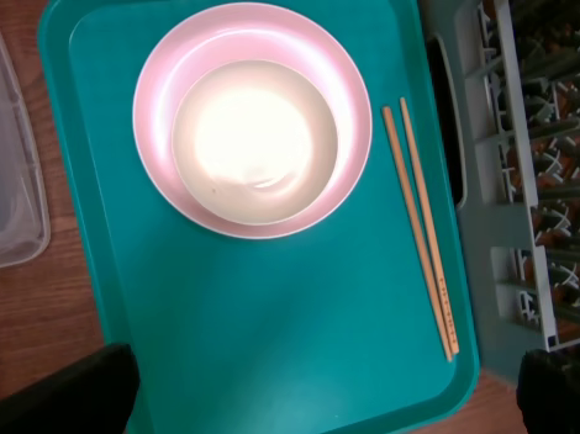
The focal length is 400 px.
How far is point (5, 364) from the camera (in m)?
0.30
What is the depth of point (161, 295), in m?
0.32
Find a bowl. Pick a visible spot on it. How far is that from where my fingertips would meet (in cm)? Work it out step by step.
Where the fingertips would meet: pixel (325, 364), depth ≈ 9.5 cm
Bowl: pixel (238, 36), depth ≈ 32.4 cm
Ahead = object depth - fingertip depth = 32.4 - 9.5 = 22.9 cm
Right of the fingertips ≈ -7.2 cm
Down from the fingertips ≈ -18.5 cm
Total distance = √(ahead² + right² + down²) = √(22.9² + (-7.2)² + (-18.5)²) = 30.3 cm
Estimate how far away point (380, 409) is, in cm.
36.4
